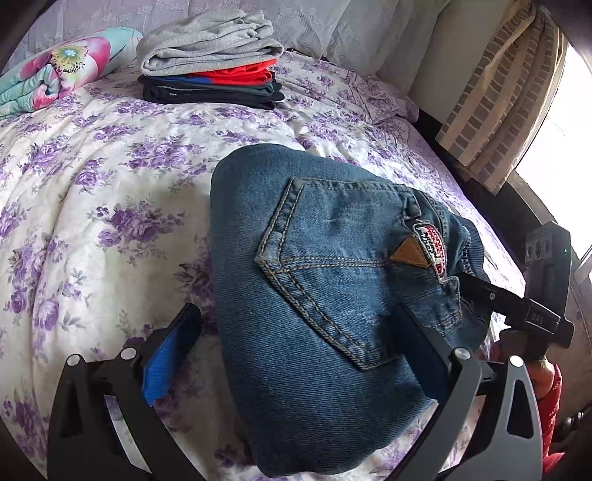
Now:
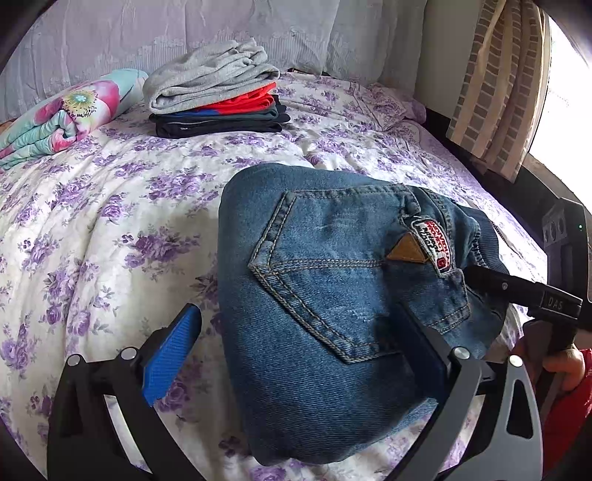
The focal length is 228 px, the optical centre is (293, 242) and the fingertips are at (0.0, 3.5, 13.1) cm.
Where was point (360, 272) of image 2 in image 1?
[367, 272]
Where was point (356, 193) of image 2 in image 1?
[362, 188]
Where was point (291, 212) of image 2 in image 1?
[300, 201]
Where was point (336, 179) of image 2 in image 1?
[343, 171]
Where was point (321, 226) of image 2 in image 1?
[329, 220]
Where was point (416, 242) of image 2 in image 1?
[419, 246]
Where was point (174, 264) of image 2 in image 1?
[155, 245]
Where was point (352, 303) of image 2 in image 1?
[361, 306]
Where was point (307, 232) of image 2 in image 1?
[315, 225]
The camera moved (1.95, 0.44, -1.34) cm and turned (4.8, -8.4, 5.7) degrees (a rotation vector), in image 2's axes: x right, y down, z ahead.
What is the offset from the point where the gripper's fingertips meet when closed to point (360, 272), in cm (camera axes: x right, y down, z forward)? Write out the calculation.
In image 1: (367, 272)
Lens distortion: small
Without the rotation = (367, 272) rotated by (-4.8, 8.4, -5.7) degrees = (411, 284)
Shift in x = 411 - 360 = 51 px
Pixels from centre = 411 - 293 = 118 px
Depth = (focal length * move right - pixels from centre * move ahead) / shift = (228 * 1.95 - 118 * (-1.34)) / 51 = (444.6 - (-158.12)) / 51 = 602.72 / 51 = 11.8 cm
Right of the camera = (x - centre x) * depth / focal length = (360 - 293) * 11.8 / 228 = 3.5 cm
Down from the camera = (y - centre y) * depth / focal length = (272 - 242) * 11.8 / 228 = 1.6 cm
From the fingertips = (right, down, depth) - fingertips = (3.5, 1.6, 11.8) - (0.0, 3.5, 13.1) = (3.5, -1.9, -1.3) cm
Between the fingers? no
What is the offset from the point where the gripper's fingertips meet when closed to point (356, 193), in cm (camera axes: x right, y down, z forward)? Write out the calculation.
In image 1: (362, 188)
Lens distortion: small
Without the rotation = (362, 188) rotated by (-4.8, 8.4, -5.7) degrees = (394, 197)
Shift in x = 394 - 356 = 38 px
Pixels from centre = 394 - 293 = 101 px
Depth = (focal length * move right - pixels from centre * move ahead) / shift = (228 * 1.95 - 101 * (-1.34)) / 38 = (444.6 - (-135.34)) / 38 = 579.94 / 38 = 15.3 cm
Right of the camera ~ 4.4 cm
Down from the camera ~ -3.4 cm
From the fingertips = (right, down, depth) - fingertips = (4.4, -3.4, 15.3) - (0.0, 3.5, 13.1) = (4.4, -6.9, 2.2) cm
Between the fingers? no
